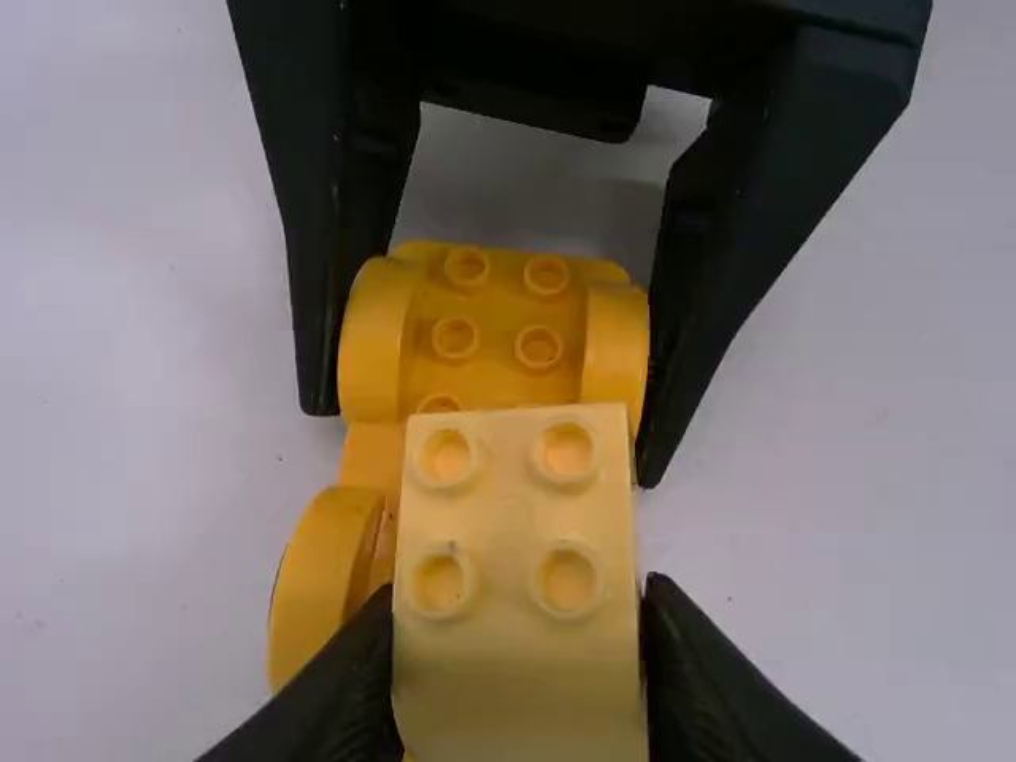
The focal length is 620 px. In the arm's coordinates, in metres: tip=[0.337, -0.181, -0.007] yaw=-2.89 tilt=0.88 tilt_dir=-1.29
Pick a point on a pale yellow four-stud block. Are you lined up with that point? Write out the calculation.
Pale yellow four-stud block: at (515, 515)
Spot straight below the gripper: (524, 612)
Error right in the picture ≈ 0.000 m
Error up in the picture ≈ 0.010 m
Picture right, in the arm's axes = (cos(yaw), sin(yaw)) = (cos(-2.89), sin(-2.89)) = (-0.969, -0.249)
Picture up, in the arm's axes = (-sin(yaw), cos(yaw)) = (0.249, -0.969)
Move = error right * picture right + error up * picture up = 0.000 * (-0.969, -0.249) + 0.010 * (0.249, -0.969) = (0.002, -0.010) m
Target = tip + move = (0.337, -0.181) + (0.002, -0.010) = (0.339, -0.191) m
Distance to move = sqrt(0.002^2 + (-0.010)^2) = 0.010 m
Lined up (within 0.02 m)? 0.010 < 0.02, so yes
